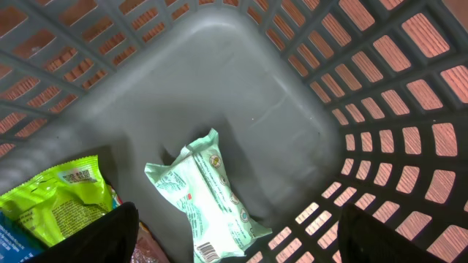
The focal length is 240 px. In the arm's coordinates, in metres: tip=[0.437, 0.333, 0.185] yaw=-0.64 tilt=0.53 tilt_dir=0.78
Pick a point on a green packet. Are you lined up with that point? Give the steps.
Green packet: at (54, 204)
Where the gripper would land: (222, 178)
Gap right in the image ≈ -0.155 m
Gap up in the image ≈ -0.027 m
Image right, in the arm's axes = (cos(yaw), sin(yaw)) = (cos(-0.64), sin(-0.64)) = (0.802, -0.597)
Image up, in the arm's axes = (-sin(yaw), cos(yaw)) = (0.597, 0.802)
Move = gap right × image right + gap up × image up = -0.155 × (0.802, -0.597) + (-0.027) × (0.597, 0.802) = (-0.140, 0.071) m
New position = tip + move = (0.437, 0.333) + (-0.140, 0.071) = (0.297, 0.404) m
Distance to move = √((-0.140)² + 0.071²) = 0.157 m
Lined up (within 0.02 m)? 0.157 ≥ 0.02, so no
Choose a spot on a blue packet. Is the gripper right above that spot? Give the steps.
Blue packet: at (20, 245)
Where the gripper would land: (222, 178)
Gap right in the image ≈ -0.175 m
Gap up in the image ≈ -0.059 m
Image right, in the arm's axes = (cos(yaw), sin(yaw)) = (cos(-0.64), sin(-0.64)) = (0.802, -0.597)
Image up, in the arm's axes = (-sin(yaw), cos(yaw)) = (0.597, 0.802)
Move = gap right × image right + gap up × image up = -0.175 × (0.802, -0.597) + (-0.059) × (0.597, 0.802) = (-0.176, 0.057) m
New position = tip + move = (0.437, 0.333) + (-0.176, 0.057) = (0.261, 0.390) m
Distance to move = √((-0.176)² + 0.057²) = 0.185 m
Lined up (within 0.02 m)? 0.185 ≥ 0.02, so no
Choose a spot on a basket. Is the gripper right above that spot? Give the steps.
Basket: at (324, 80)
Where the gripper would land: (222, 178)
Gap right in the image ≈ 0.093 m
Gap up in the image ≈ 0.091 m
Image right, in the arm's axes = (cos(yaw), sin(yaw)) = (cos(-0.64), sin(-0.64)) = (0.802, -0.597)
Image up, in the arm's axes = (-sin(yaw), cos(yaw)) = (0.597, 0.802)
Move = gap right × image right + gap up × image up = 0.093 × (0.802, -0.597) + 0.091 × (0.597, 0.802) = (0.129, 0.017) m
New position = tip + move = (0.437, 0.333) + (0.129, 0.017) = (0.566, 0.350) m
Distance to move = √(0.129² + 0.017²) = 0.130 m
Lined up (within 0.02 m)? 0.130 ≥ 0.02, so no
